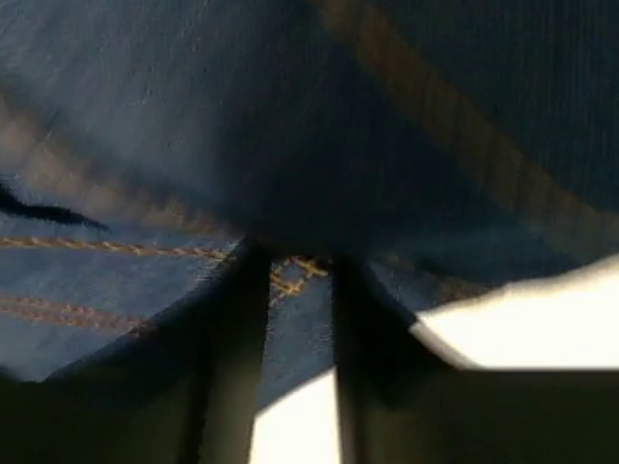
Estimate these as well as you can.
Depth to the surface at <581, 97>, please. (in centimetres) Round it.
11 centimetres or so.
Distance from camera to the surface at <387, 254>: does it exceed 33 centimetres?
no
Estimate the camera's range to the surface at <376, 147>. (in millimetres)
About 121 millimetres from the camera.
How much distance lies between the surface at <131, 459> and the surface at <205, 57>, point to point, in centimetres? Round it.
Around 8 centimetres.
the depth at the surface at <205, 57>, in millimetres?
I'd estimate 112 millimetres.
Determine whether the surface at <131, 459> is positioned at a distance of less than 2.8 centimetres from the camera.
no
